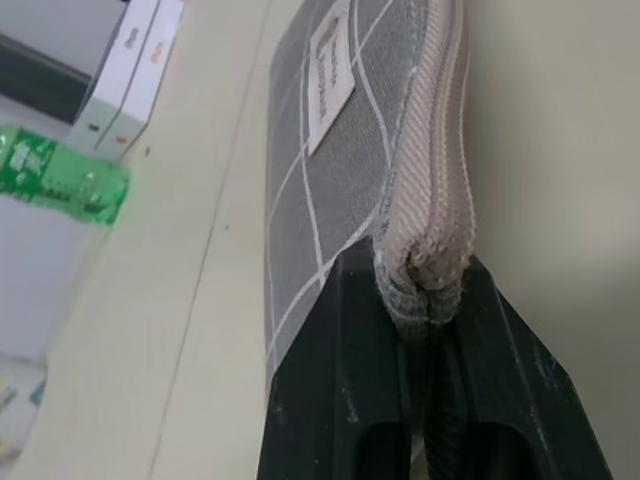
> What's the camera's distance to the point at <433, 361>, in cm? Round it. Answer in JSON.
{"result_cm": 7}
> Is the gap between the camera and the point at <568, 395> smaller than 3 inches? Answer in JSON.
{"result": true}
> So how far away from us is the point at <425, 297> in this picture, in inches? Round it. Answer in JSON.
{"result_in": 3}
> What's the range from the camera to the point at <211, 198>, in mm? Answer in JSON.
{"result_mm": 311}
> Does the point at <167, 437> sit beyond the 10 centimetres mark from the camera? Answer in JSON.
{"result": true}
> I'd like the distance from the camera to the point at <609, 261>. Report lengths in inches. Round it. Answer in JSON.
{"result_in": 4}
